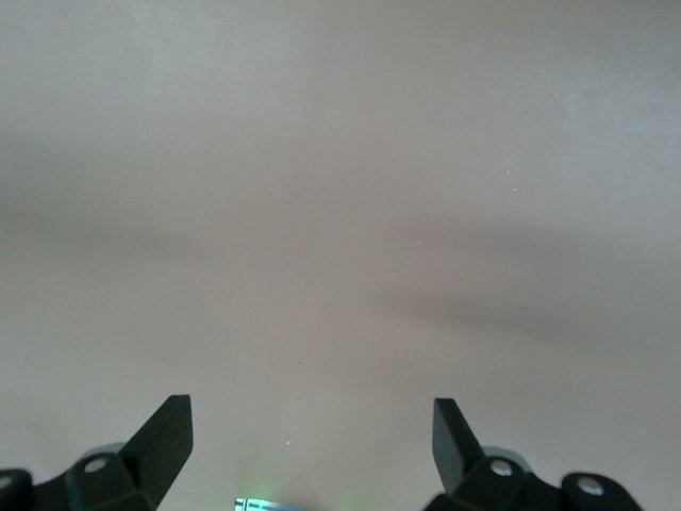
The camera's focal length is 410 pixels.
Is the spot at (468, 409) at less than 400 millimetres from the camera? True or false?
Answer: False
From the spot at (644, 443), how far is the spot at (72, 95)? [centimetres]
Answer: About 88.6 centimetres, straight-line.
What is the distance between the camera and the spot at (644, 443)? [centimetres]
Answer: 59.0 centimetres.
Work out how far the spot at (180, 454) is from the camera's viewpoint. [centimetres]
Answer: Maybe 14.0 centimetres.
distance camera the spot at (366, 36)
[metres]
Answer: 0.442 metres from the camera.
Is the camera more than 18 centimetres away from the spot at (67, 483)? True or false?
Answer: False
